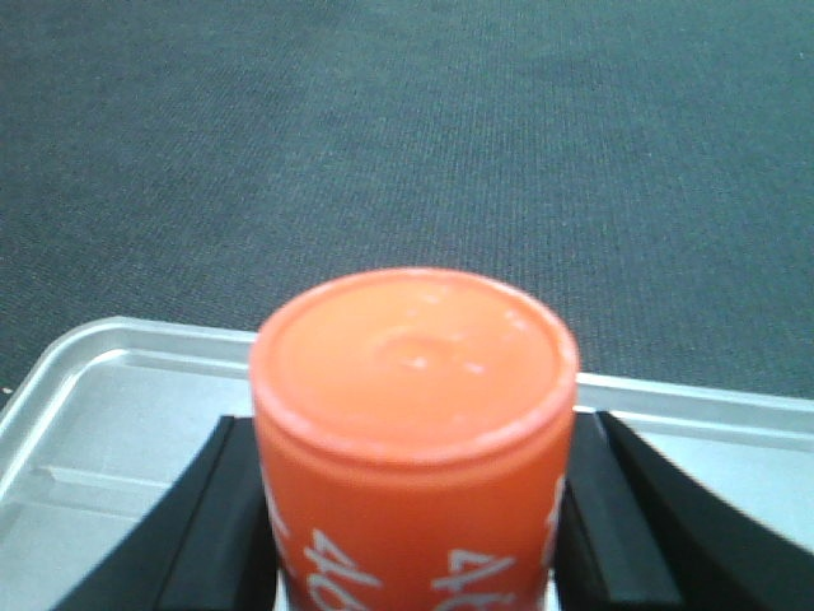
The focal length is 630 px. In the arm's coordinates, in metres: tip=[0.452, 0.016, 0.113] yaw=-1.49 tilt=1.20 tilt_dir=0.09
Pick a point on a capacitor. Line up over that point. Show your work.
Capacitor: pixel (413, 383)
Going straight down, the gripper lands at: (408, 440)
Error right in the image: about -0.001 m
Error up in the image: about -0.020 m, after correcting for the viewing angle (in raw pixels, the point is above the landing spot)
Image right, in the arm's axes = (cos(yaw), sin(yaw)) = (cos(-1.49), sin(-1.49)) = (0.081, -0.997)
Image up, in the arm's axes = (-sin(yaw), cos(yaw)) = (0.997, 0.081)
Move = error right * image right + error up * image up = -0.001 * (0.081, -0.997) + (-0.020) * (0.997, 0.081) = (-0.020, -0.001) m
New position = tip + move = (0.452, 0.016) + (-0.020, -0.001) = (0.432, 0.015) m
Length of the move = sqrt((-0.020)^2 + (-0.001)^2) = 0.02002 m
Already lined up (within 0.02 m)? 0.02002 >= 0.02, so no
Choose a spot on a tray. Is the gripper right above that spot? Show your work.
Tray: pixel (116, 407)
Going straight down, the gripper lands at: (408, 440)
Error right in the image: about -0.078 m
Error up in the image: about 0.035 m
Image right, in the arm's axes = (cos(yaw), sin(yaw)) = (cos(-1.49), sin(-1.49)) = (0.081, -0.997)
Image up, in the arm's axes = (-sin(yaw), cos(yaw)) = (0.997, 0.081)
Move = error right * image right + error up * image up = -0.078 * (0.081, -0.997) + 0.035 * (0.997, 0.081) = (0.029, 0.081) m
New position = tip + move = (0.452, 0.016) + (0.029, 0.081) = (0.481, 0.097) m
Length of the move = sqrt(0.029^2 + 0.081^2) = 0.086 m
Lined up (within 0.02 m)? 0.086 >= 0.02, so no
